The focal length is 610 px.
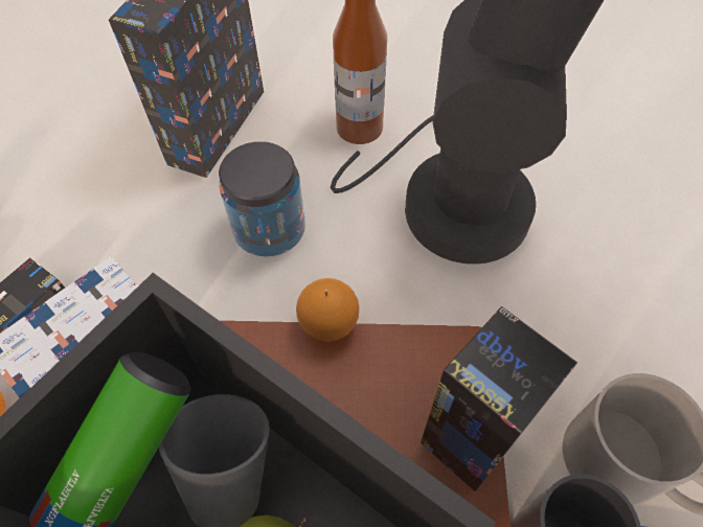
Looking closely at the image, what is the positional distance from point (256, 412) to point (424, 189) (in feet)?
1.076

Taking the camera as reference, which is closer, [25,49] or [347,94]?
[347,94]

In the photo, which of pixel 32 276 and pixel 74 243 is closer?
pixel 32 276

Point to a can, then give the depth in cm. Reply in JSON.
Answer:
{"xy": [113, 444], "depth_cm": 40.2}

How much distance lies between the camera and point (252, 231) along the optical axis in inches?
24.91

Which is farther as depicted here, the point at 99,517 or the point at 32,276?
the point at 32,276

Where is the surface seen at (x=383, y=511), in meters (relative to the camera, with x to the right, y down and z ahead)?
(0.027, 0.210, 0.516)

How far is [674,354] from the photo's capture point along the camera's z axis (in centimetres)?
61.4

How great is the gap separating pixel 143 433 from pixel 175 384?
0.037 metres

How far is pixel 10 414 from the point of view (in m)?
0.411

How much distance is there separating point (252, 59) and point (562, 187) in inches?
16.02

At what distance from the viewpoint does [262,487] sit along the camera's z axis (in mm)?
545

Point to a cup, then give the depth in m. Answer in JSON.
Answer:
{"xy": [216, 449], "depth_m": 0.498}

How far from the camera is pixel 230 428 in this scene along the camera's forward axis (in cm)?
49.2

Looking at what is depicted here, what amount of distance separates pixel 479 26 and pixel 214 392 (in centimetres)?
40.5

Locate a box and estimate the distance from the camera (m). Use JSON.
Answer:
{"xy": [191, 73], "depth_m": 0.635}

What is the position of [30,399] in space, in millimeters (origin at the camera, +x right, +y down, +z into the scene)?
(-218, 93, 416)

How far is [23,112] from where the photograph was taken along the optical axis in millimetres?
800

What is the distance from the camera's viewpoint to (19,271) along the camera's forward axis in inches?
24.78

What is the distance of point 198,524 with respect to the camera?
18.38 inches
